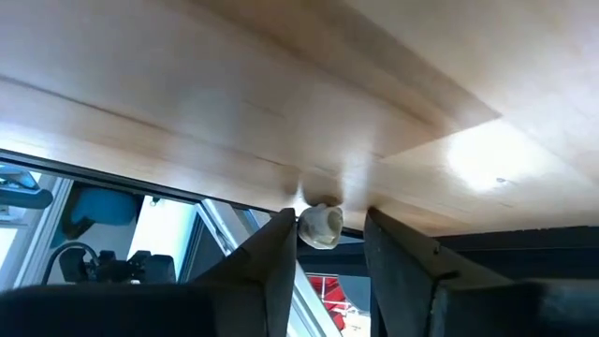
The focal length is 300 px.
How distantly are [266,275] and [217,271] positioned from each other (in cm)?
1.0

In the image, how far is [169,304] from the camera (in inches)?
1.35

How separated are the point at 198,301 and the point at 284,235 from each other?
47 mm

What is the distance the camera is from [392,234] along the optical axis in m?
0.082

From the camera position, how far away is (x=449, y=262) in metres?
0.066

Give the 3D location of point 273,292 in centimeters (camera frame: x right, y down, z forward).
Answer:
(-0.7, 2.7, 6.6)

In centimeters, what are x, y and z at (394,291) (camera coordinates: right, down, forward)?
(2.3, 3.2, 7.9)

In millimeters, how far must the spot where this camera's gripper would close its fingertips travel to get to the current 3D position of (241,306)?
68

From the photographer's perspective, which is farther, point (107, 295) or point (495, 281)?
point (495, 281)

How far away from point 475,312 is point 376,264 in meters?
0.045

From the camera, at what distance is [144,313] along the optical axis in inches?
1.36

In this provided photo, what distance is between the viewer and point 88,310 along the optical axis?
3.5 cm

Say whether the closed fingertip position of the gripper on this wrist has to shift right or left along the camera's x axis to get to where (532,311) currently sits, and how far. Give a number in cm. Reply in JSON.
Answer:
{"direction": "right", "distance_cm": 1.7}

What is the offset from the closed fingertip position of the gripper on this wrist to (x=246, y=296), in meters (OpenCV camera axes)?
(-0.020, 0.001, -0.062)

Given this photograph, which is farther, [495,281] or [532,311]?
[495,281]

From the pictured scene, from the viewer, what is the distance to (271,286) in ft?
0.208

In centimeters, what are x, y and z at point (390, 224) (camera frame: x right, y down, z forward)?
(2.5, 1.6, 8.9)

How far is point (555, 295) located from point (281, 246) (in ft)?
0.175

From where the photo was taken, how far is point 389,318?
8.3 centimetres

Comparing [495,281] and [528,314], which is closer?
[528,314]

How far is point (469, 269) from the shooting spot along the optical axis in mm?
64

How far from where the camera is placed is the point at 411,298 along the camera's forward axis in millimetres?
69
